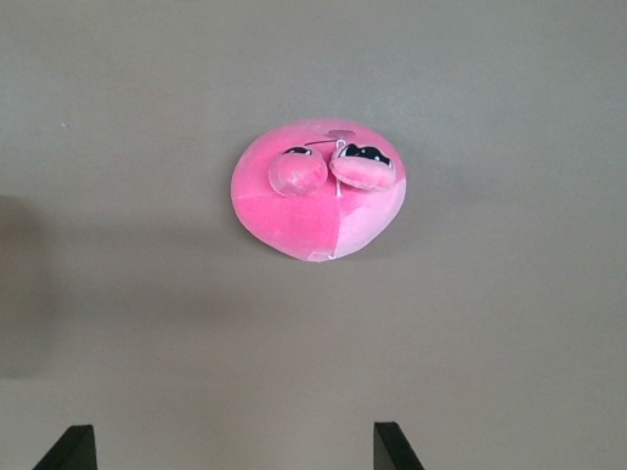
the toy width, estimated:
164 millimeters.
sensor-to-toy distance:
416 millimeters.
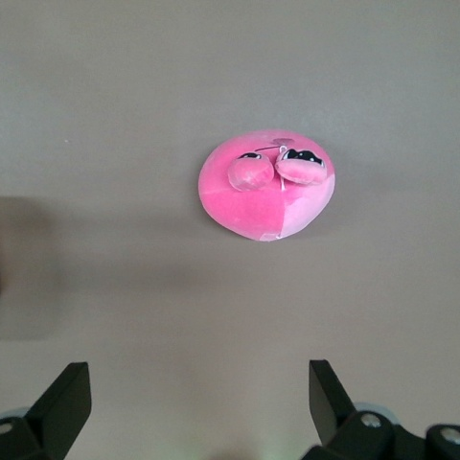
sensor-to-toy at pixel (x=265, y=181) distance:
421 millimeters.
